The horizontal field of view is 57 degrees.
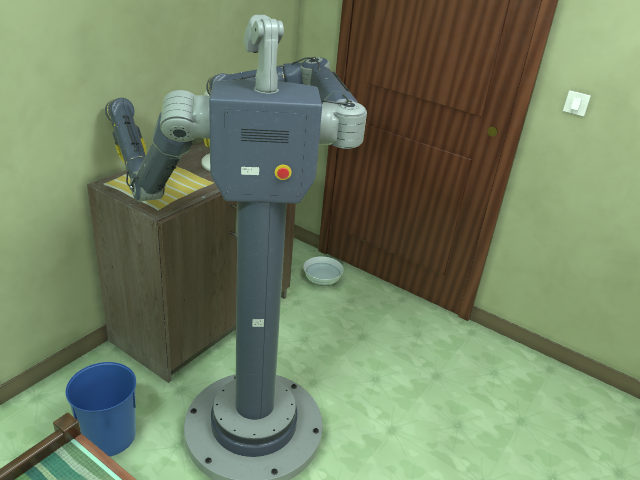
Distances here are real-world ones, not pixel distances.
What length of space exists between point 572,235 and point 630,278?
28.9 centimetres

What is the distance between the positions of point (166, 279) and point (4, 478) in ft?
2.805

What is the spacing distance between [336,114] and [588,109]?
1.215 metres

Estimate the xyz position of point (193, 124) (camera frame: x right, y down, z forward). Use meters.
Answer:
(-0.351, -0.321, 1.652)

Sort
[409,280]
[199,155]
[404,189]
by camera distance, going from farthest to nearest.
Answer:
[409,280] > [404,189] > [199,155]

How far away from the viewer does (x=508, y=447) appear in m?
2.392

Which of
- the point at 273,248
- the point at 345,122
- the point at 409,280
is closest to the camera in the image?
the point at 345,122

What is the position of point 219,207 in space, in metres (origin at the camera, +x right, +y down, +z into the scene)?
(-0.395, -0.128, 2.337)

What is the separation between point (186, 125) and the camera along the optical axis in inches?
64.84

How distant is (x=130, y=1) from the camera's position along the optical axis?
85.30 inches

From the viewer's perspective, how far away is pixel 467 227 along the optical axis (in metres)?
2.853

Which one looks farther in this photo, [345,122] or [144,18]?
[144,18]

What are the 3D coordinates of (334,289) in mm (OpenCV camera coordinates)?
(78, 266, 3197)

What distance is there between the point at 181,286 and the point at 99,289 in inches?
18.84

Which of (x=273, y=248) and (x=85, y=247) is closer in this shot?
(x=273, y=248)

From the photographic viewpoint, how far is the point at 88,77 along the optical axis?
2.142 meters

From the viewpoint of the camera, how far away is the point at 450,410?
253.4 centimetres

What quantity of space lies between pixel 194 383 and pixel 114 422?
0.476 metres

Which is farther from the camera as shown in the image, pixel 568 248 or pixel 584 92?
pixel 568 248

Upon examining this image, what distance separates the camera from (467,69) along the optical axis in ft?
8.335

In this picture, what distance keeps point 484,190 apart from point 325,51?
1045 millimetres

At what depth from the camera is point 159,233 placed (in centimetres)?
213.4

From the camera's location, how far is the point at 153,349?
98.20 inches
